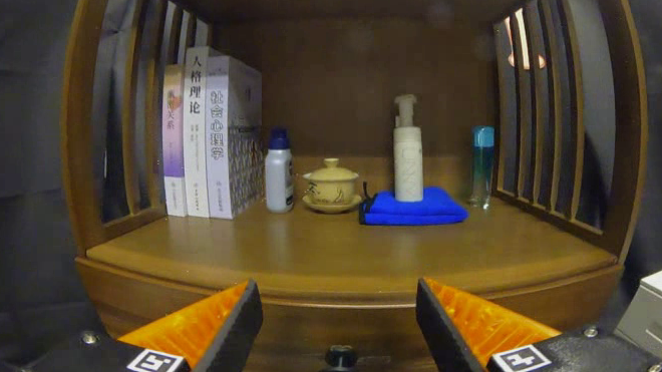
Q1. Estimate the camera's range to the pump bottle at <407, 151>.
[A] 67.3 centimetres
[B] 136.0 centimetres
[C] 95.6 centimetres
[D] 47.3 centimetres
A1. [D]

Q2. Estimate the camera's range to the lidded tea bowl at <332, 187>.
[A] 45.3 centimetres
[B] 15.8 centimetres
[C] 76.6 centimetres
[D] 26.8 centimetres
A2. [A]

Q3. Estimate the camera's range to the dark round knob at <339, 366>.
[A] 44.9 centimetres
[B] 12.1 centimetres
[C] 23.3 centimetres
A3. [C]

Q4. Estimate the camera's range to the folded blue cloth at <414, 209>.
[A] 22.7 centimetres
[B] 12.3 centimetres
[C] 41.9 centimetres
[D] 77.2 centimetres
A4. [C]

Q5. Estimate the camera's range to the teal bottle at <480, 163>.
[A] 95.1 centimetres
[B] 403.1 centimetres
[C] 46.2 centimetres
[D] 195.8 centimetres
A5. [C]

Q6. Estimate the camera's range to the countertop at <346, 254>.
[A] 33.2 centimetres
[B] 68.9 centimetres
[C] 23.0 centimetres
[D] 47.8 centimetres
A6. [A]

